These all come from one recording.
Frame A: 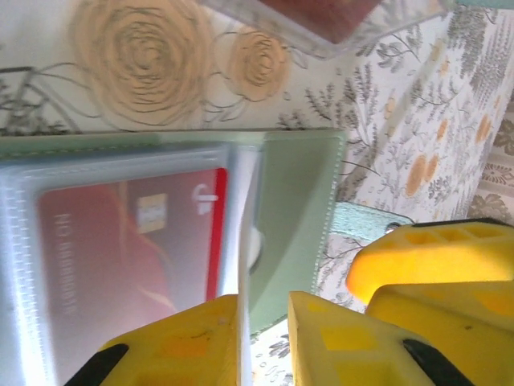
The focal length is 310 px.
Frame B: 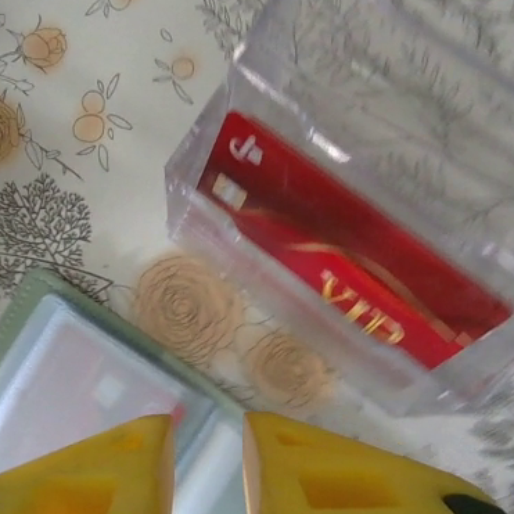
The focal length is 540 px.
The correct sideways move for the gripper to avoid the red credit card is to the left.
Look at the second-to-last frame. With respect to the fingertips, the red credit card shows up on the left side of the frame.
